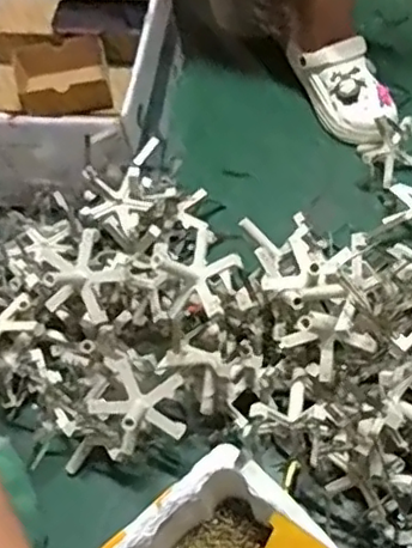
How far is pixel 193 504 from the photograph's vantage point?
0.722m

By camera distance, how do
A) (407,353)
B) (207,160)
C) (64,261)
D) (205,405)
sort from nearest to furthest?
1. (407,353)
2. (205,405)
3. (64,261)
4. (207,160)

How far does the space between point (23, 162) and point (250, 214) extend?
1.095ft

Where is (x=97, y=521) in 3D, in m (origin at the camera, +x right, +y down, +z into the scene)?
(-0.127, 0.291, 0.813)

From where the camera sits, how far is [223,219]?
106.4 centimetres

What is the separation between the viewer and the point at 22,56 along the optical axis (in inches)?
45.03

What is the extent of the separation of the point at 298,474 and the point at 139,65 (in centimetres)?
59.0

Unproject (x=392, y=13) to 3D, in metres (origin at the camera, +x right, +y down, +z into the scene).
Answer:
(0.336, -0.463, 1.280)

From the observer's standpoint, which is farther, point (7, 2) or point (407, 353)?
point (7, 2)

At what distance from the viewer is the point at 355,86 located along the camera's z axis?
43.35 inches

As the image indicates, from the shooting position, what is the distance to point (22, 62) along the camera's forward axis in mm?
1148

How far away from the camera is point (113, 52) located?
45.43 inches

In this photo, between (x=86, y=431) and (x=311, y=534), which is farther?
(x=86, y=431)

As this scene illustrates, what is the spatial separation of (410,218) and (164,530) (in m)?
0.546

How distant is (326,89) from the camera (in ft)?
3.659

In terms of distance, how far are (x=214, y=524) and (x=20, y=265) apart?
1.356 ft

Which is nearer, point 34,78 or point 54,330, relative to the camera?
point 54,330

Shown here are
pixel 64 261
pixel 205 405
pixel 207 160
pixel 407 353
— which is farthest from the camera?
pixel 207 160

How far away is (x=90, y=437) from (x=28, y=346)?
5.77 inches

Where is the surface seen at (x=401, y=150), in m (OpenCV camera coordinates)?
(0.296, -0.186, 1.052)

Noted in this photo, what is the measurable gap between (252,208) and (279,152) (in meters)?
0.117

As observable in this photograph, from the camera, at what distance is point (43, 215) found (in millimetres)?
1029

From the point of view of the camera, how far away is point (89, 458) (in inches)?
33.78
